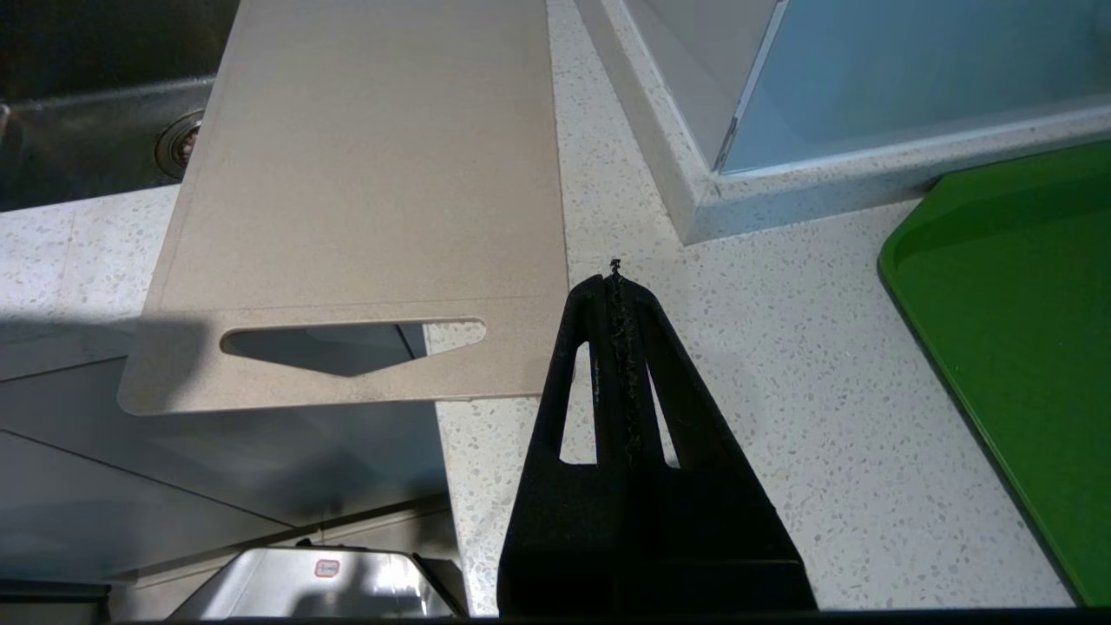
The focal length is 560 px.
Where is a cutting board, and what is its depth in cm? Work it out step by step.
Location: (374, 173)
Endpoints: (174, 209), (559, 189)
Size in pixels = √((559 − 174)² + (209 − 189)²) = 386 px
True size ≈ 25.6 cm
Depth = focal length × true size ÷ size in pixels = 560 × 25.6 ÷ 386 = 37.1 cm
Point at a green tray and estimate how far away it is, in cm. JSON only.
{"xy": [1023, 331], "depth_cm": 34.1}
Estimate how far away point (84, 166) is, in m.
0.647
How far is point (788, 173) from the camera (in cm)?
33.9
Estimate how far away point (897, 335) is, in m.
0.338
